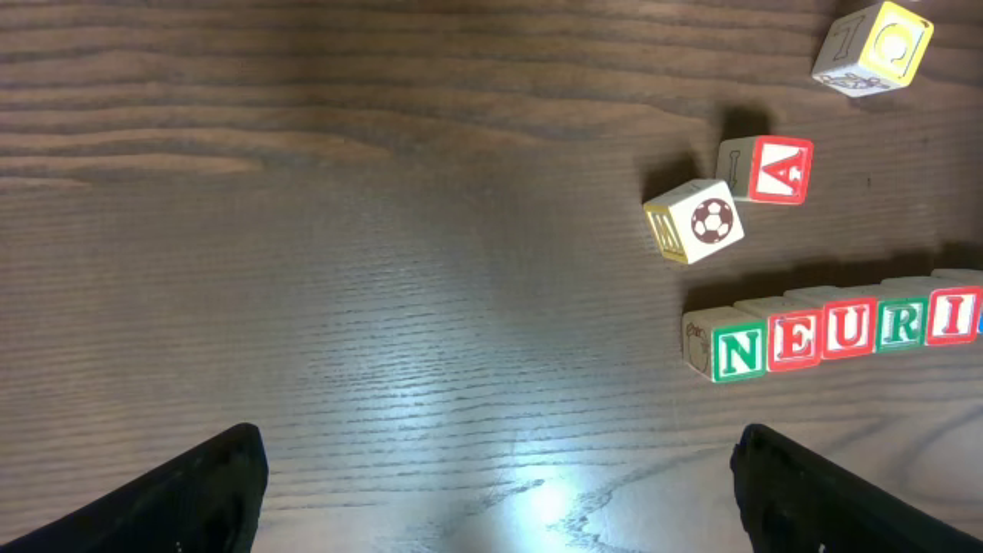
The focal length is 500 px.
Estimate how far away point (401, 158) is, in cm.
23.9
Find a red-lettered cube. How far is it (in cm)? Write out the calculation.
Position in the image: (762, 162)
Edge pixels: (760, 202), (767, 135)
Apparent size = sqrt((767 - 760)**2 + (202 - 135)**2) = 67 px
Physical size ~ 3.1 cm
Depth = focal length * physical size / apparent size = 500 * 3.1 / 67 = 23.1 cm
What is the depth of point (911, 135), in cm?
27.0
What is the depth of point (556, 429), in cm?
27.3
